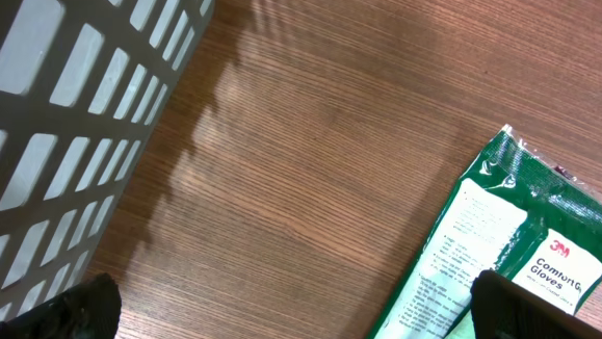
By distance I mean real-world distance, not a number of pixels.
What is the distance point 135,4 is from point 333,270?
0.680 feet

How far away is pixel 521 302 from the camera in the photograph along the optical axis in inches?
2.92

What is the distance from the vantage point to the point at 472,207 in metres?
0.244

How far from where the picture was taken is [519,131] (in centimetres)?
25.9

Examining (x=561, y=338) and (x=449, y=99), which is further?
(x=449, y=99)

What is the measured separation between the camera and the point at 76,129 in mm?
138

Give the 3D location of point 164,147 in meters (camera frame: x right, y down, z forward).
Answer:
(-0.101, -0.016, 0.248)

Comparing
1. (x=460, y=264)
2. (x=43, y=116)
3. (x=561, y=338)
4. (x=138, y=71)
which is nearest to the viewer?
(x=561, y=338)

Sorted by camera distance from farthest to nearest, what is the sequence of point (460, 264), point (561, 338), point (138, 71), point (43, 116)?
point (460, 264) > point (138, 71) > point (43, 116) > point (561, 338)

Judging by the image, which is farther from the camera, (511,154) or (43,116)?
(511,154)

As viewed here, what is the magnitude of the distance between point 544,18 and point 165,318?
0.367 m

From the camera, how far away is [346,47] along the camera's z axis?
0.253 m

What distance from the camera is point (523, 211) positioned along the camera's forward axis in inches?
9.73

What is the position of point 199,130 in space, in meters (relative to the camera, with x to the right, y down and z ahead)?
(-0.075, -0.029, 0.249)

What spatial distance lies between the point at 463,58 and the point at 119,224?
287 millimetres

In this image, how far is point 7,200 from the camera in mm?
115

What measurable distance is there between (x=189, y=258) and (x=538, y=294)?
0.259 metres

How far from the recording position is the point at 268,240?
0.826 ft

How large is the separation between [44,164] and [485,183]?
0.262 meters

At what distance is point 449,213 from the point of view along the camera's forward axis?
0.803ft

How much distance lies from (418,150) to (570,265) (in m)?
0.140

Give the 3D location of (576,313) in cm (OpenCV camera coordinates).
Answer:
(21.6, 11.3, 26.3)

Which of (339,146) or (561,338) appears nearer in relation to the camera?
(561,338)
